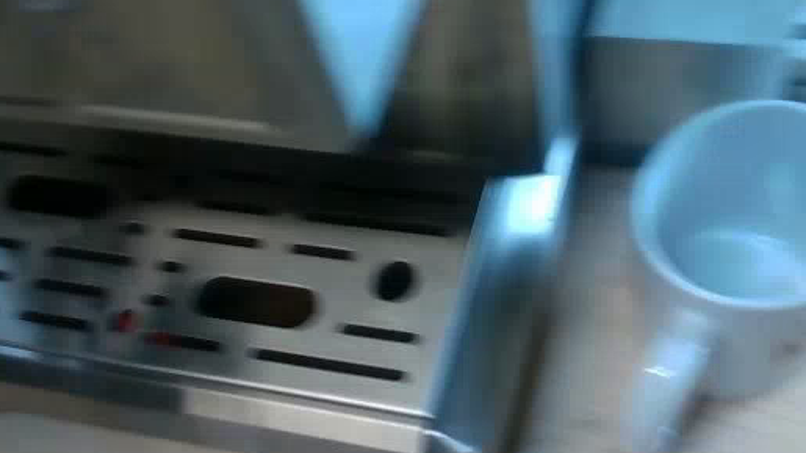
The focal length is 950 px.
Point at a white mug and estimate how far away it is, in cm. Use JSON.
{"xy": [766, 204], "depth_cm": 37.8}
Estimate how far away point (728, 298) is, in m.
0.315
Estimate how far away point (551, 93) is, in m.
0.365
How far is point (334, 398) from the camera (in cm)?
36.8
